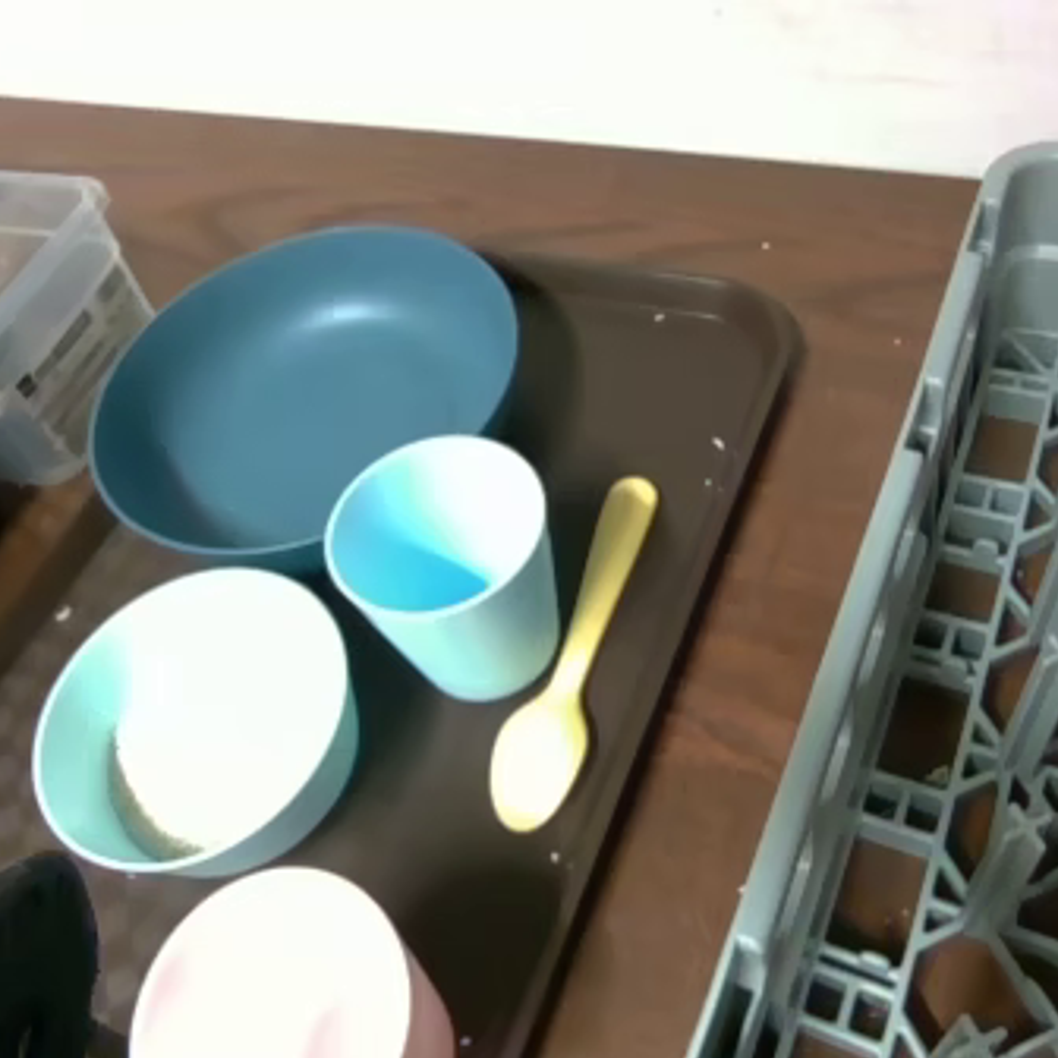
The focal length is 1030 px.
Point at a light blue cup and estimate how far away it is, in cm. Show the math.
Position in the image: (436, 524)
Endpoints: (371, 466), (554, 648)
Apparent span = sqrt((554 - 371)^2 + (648 - 466)^2) = 258 px
Actual span: about 9.6 cm
Distance from the camera = focal length * actual span / apparent span = 1030 * 9.6 / 258 = 38.3 cm
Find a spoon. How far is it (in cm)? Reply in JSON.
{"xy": [540, 744], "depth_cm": 38.0}
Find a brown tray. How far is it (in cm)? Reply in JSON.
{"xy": [659, 351], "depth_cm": 49.7}
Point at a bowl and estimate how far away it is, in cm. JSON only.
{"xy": [329, 351], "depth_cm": 52.9}
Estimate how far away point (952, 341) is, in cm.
33.8
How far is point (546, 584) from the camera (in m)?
0.36
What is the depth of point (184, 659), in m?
0.41
